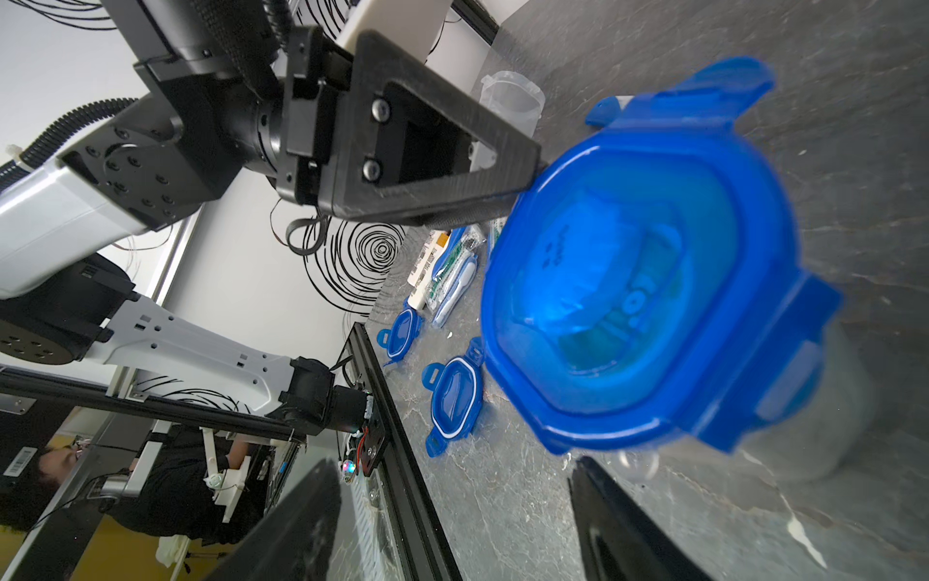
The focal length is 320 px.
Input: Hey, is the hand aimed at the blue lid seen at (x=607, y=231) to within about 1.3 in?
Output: nope
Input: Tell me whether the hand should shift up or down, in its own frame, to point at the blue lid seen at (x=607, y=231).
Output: up
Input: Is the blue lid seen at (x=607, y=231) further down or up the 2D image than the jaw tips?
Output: up
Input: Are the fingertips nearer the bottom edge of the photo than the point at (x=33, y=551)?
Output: nope
